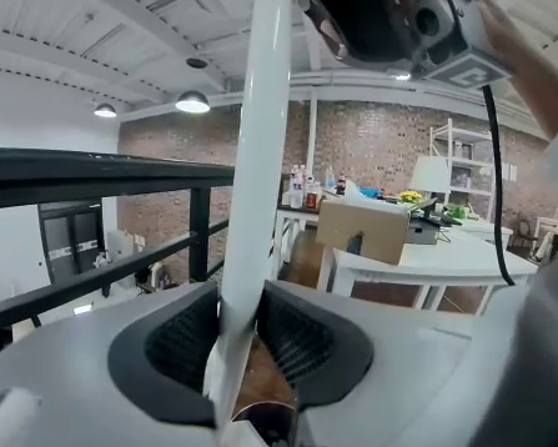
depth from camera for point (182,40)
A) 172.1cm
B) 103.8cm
A
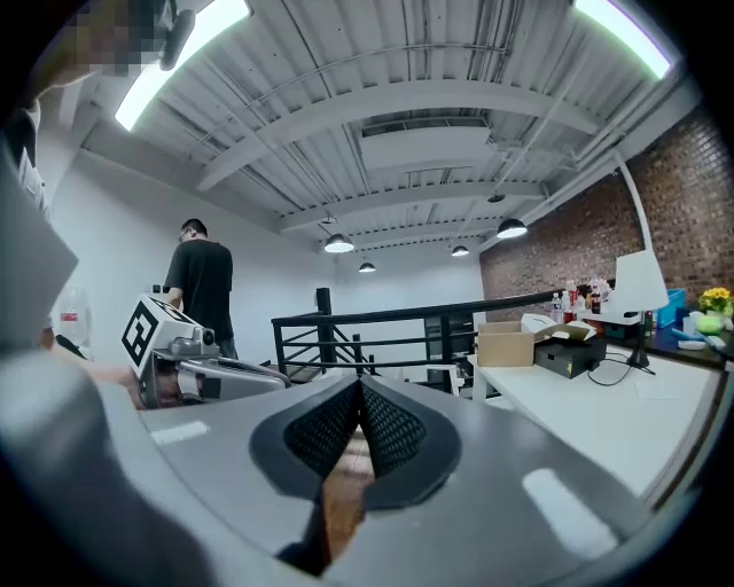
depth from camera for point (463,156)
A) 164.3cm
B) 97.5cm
A
